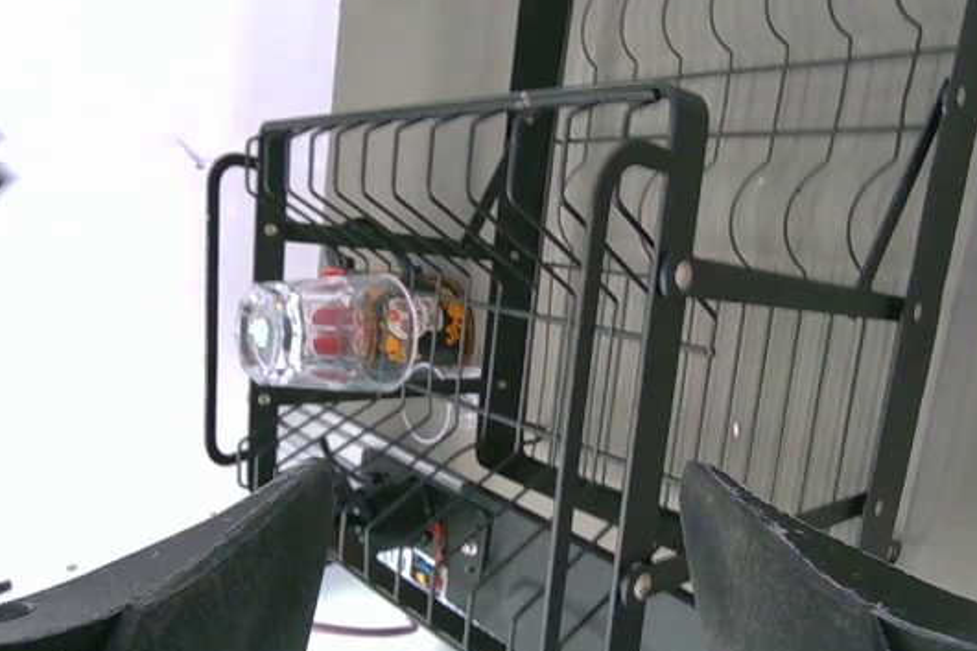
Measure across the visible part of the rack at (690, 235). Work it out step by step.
Physical span ≈ 36.4 cm
Edge pixels: (209, 216), (927, 358)
Span in the image = √((927 − 209)² + (358 − 216)²) = 732 px
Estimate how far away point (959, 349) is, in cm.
36.8
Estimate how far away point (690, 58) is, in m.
0.457
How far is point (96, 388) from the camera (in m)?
0.777
